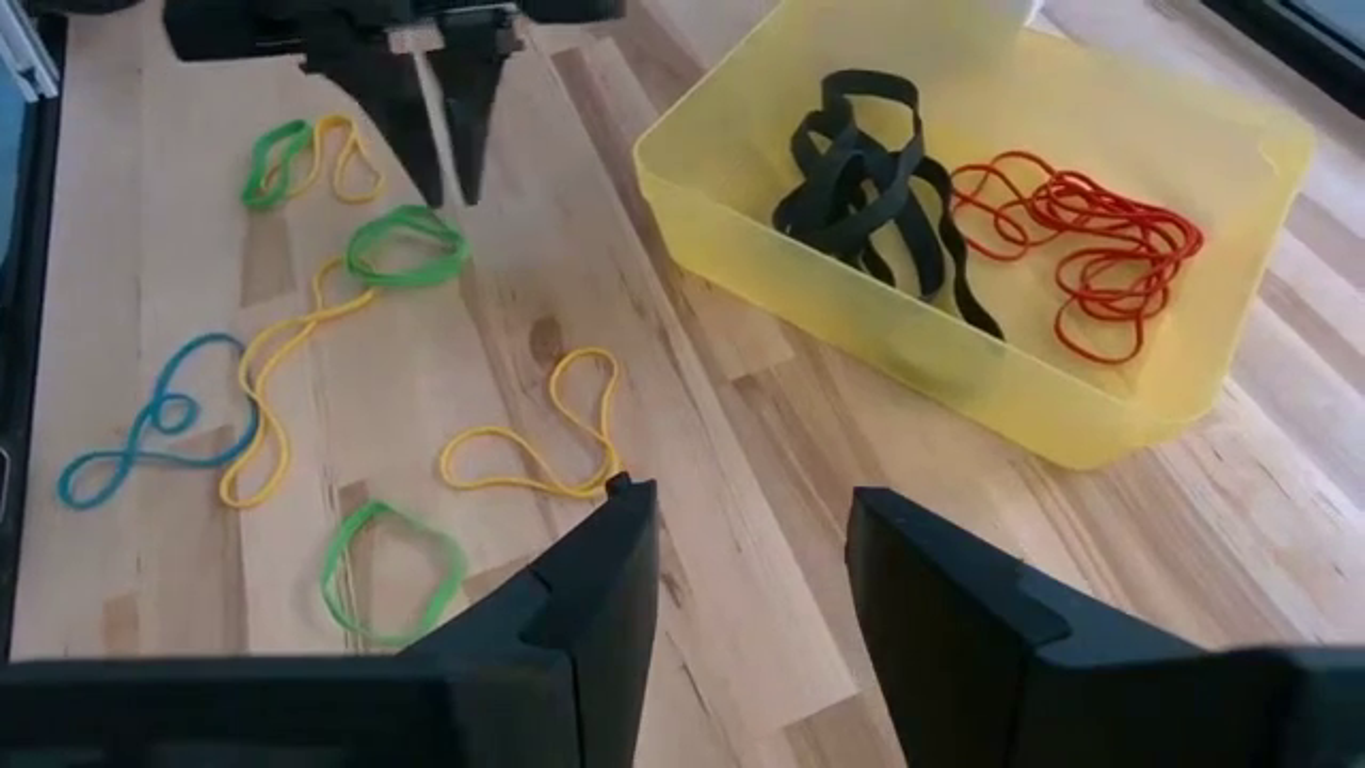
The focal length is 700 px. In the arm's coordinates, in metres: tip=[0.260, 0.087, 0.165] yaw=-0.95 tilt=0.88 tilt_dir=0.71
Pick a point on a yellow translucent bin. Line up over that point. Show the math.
Yellow translucent bin: at (1182, 146)
Going straight down, the gripper lands at: (771, 669)
Offset right in the image ≈ 0.224 m
Offset up in the image ≈ 0.250 m
Image right, in the arm's axes = (cos(yaw), sin(yaw)) = (cos(-0.95), sin(-0.95)) = (0.582, -0.813)
Image up, in the arm's axes = (-sin(yaw), cos(yaw)) = (0.813, 0.582)
Move = offset right * image right + offset up * image up = 0.224 * (0.582, -0.813) + 0.250 * (0.813, 0.582) = (0.334, -0.037) m
Goal = tip + move = (0.260, 0.087) + (0.334, -0.037) = (0.594, 0.050) m
Length of the move = sqrt(0.334^2 + (-0.037)^2) = 0.336 m
Lined up to begin with (within 0.02 m)? 0.336 >= 0.02, so no
